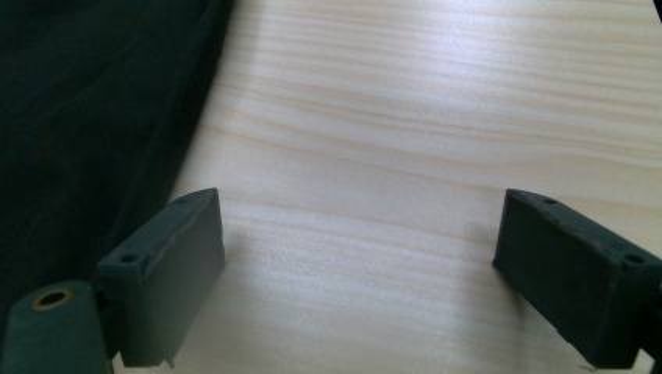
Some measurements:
(1) Camera-to-cloth at (86, 133) range?
Solution: About 111 mm.
(2) Camera-to-spot at (452, 142) range?
Solution: About 126 mm.
(3) Camera-to-spot at (600, 52) range?
Solution: About 149 mm.
(4) Camera-to-spot at (403, 145) range?
Solution: About 125 mm.
(5) Camera-to-spot at (534, 81) range?
Solution: About 141 mm.
(6) Camera-to-spot at (581, 176) range?
Solution: About 119 mm.
(7) Would you say the spot at (417, 251) sits under 200 mm away from the camera?
Solution: yes
